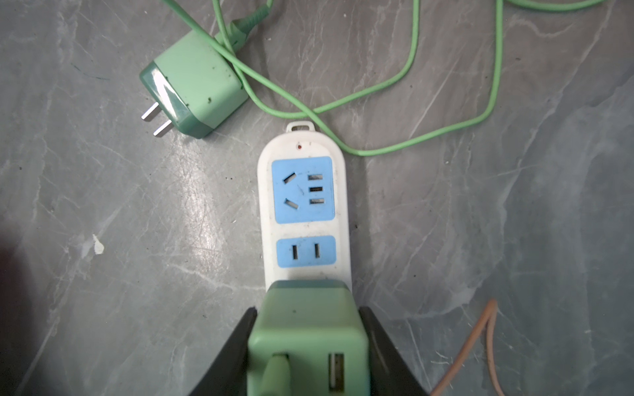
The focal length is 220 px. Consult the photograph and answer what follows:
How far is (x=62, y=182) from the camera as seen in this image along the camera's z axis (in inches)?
6.13

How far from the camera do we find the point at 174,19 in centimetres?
14.9

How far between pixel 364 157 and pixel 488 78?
9.7cm

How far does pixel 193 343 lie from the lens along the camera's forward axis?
162 millimetres

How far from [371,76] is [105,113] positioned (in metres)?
0.184

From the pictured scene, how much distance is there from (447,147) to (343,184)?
8.4 centimetres

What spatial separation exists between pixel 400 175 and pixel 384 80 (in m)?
0.061

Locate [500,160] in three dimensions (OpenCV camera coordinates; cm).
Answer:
(13.2, -2.1, 15.3)

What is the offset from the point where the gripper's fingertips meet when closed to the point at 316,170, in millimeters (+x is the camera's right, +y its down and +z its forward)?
(3, -62, 30)

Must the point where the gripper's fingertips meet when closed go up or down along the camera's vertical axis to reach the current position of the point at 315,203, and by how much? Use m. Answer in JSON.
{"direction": "up", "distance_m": 0.045}

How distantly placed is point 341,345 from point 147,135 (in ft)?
0.555

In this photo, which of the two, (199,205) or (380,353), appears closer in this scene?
(380,353)

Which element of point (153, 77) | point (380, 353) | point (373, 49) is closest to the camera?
point (380, 353)

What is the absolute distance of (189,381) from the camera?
0.164 m

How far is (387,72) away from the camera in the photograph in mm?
150

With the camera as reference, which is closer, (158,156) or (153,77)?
(153,77)

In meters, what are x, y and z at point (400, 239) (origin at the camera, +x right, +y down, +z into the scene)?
(0.064, 0.030, 0.157)

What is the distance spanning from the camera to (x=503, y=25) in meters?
0.148

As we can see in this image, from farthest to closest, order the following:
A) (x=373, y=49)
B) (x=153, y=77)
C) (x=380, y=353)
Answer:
(x=373, y=49)
(x=153, y=77)
(x=380, y=353)

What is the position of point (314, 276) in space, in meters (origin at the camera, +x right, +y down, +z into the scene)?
(0.003, 0.045, 0.129)

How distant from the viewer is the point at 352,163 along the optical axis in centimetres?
15.4

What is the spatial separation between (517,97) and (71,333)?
35.2cm

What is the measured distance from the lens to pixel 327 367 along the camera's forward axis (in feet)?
0.238

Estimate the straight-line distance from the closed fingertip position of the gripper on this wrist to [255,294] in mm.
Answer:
78

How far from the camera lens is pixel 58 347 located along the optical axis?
6.41 inches

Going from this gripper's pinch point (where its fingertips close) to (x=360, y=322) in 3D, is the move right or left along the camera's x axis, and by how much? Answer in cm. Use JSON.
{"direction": "right", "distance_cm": 1.8}
